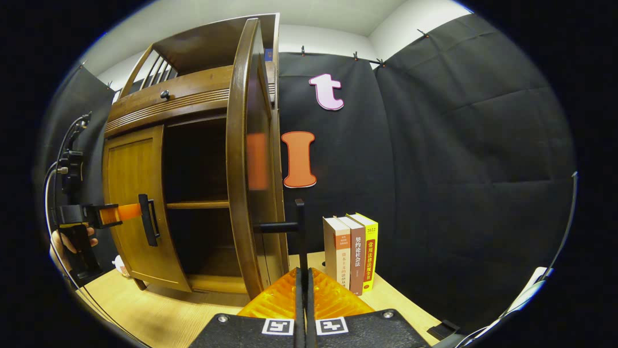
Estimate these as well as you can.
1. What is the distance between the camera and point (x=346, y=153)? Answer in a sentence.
The camera sees point (x=346, y=153) at a depth of 1015 mm.
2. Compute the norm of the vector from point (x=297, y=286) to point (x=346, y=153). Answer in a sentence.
The direct distance between point (x=297, y=286) and point (x=346, y=153) works out to 966 mm.
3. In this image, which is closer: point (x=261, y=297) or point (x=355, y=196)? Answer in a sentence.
Between point (x=261, y=297) and point (x=355, y=196), the one more in the foreground is point (x=261, y=297).
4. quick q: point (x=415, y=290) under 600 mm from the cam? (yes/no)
no
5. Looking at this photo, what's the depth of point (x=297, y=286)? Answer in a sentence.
Along the camera's viewing axis, point (x=297, y=286) is 98 mm out.
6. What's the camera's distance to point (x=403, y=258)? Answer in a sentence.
The distance between the lens and point (x=403, y=258) is 909 mm.
